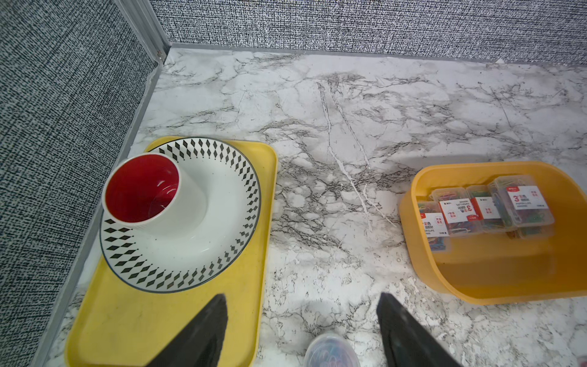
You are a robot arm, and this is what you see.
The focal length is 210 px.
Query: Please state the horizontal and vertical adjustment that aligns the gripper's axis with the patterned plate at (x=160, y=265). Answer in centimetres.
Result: Go 17.9 centimetres left and 11.4 centimetres down.
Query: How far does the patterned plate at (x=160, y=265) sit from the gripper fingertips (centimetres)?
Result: Roughly 24.8 centimetres.
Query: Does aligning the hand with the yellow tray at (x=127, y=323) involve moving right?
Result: no
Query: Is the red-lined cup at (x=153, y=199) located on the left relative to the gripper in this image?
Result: yes
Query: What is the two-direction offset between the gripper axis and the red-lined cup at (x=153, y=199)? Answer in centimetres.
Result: Go 19.6 centimetres left and 5.0 centimetres down.
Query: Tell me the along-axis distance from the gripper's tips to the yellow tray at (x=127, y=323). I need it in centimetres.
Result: 9.1 centimetres more.
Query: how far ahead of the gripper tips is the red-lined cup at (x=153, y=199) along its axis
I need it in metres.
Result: 0.177 metres or so.
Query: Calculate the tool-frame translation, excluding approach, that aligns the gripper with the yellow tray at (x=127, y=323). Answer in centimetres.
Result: Move the gripper 21.1 centimetres left and 16.3 centimetres down.
